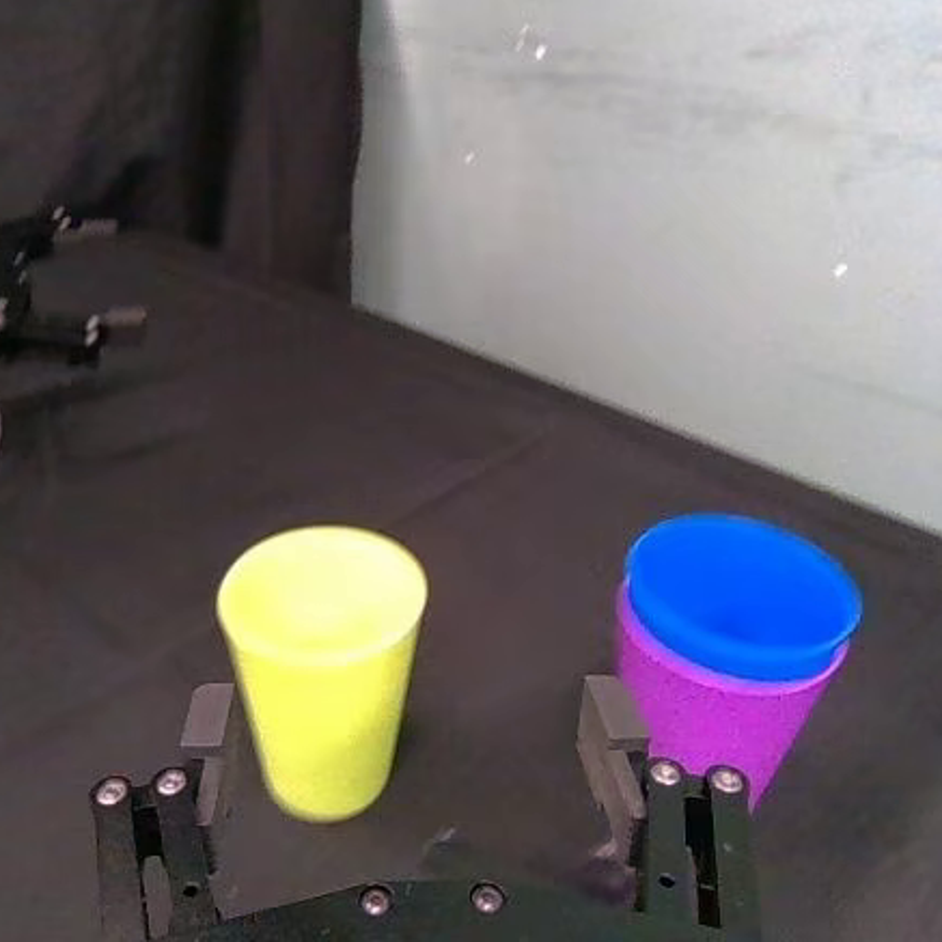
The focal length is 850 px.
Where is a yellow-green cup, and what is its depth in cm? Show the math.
Location: (320, 606)
Edges: (279, 805), (336, 526)
Apparent size = √((336 - 279)² + (805 - 526)²) = 285 px
Actual size ≈ 9.7 cm
Depth = focal length · actual size / apparent size = 850 · 9.7 / 285 = 28.9 cm
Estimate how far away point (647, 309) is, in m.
0.80
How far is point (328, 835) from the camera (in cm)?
28.1
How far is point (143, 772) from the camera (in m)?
0.30
